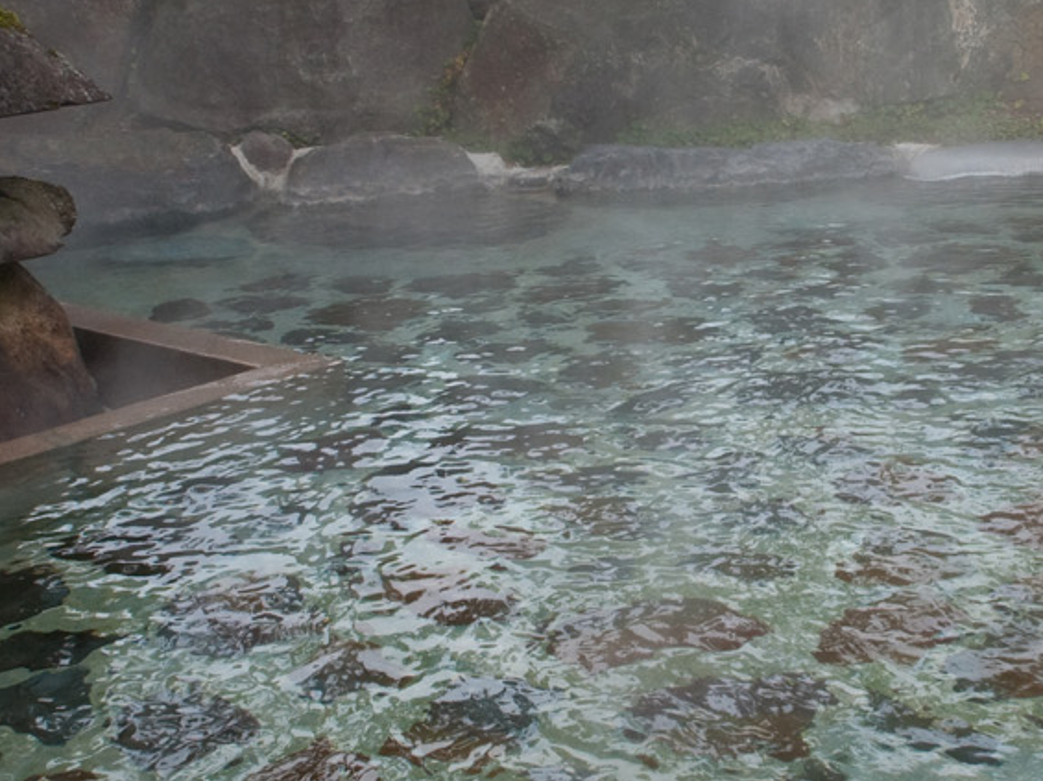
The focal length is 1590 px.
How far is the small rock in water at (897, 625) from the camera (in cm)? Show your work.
Edge pixels: (823, 631), (960, 625)
Actual size ~ 33.6 cm
Size in pixels = sqrt((960 - 823)**2 + (631 - 625)**2) = 137 px
Depth = focal length * actual size / size in pixels = 1590 * 33.6 / 137 = 390.0 cm
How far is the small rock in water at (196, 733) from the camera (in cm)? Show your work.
Edge pixels: (132, 757), (242, 708)
Actual size ~ 26.7 cm
Size in pixels = sqrt((242 - 132)**2 + (757 - 708)**2) = 120 px
Depth = focal length * actual size / size in pixels = 1590 * 26.7 / 120 = 353.8 cm
